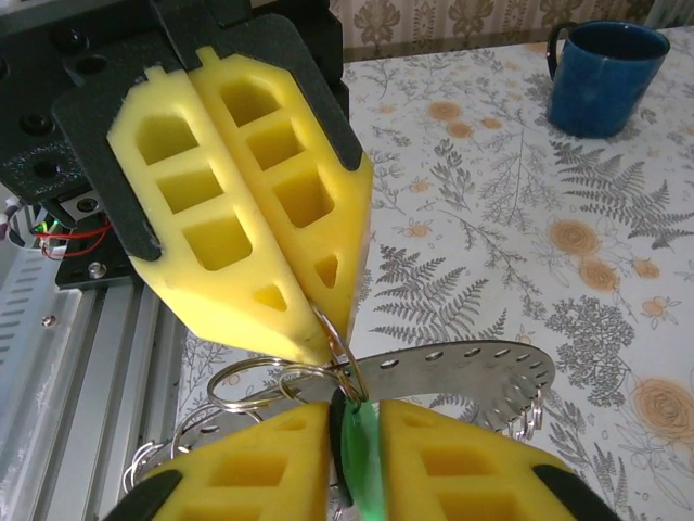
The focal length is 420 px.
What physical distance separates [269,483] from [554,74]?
537 mm

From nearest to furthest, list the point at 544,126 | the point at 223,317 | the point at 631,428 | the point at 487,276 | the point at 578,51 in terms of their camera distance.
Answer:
1. the point at 223,317
2. the point at 631,428
3. the point at 487,276
4. the point at 578,51
5. the point at 544,126

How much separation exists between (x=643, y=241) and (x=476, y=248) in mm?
140

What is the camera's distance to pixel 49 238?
353 mm

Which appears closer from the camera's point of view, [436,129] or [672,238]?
[672,238]

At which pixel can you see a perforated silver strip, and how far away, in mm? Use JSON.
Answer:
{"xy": [466, 375], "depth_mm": 128}

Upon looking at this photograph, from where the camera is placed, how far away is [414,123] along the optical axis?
18.64 inches

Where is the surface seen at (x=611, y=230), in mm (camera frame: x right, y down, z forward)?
(223, -25, 359)

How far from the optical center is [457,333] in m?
0.30

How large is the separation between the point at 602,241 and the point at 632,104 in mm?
166

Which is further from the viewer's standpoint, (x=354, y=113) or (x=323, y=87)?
(x=354, y=113)

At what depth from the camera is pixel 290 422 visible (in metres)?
0.08

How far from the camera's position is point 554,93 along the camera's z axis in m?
0.44

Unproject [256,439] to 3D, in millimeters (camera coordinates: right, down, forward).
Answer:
(-16, 31, 73)

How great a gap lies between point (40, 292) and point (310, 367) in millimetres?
350

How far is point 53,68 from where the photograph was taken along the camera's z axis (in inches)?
3.53

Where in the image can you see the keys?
[356, 461]

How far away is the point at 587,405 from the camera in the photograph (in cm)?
26.6

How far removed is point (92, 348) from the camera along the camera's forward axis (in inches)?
12.08

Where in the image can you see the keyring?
(343, 364)
